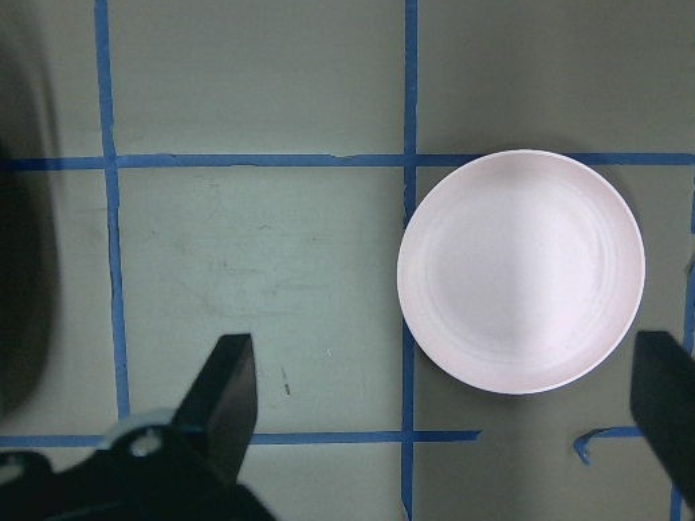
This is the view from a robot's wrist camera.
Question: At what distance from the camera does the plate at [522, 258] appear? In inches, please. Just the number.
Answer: 20.5

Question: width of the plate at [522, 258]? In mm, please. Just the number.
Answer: 197

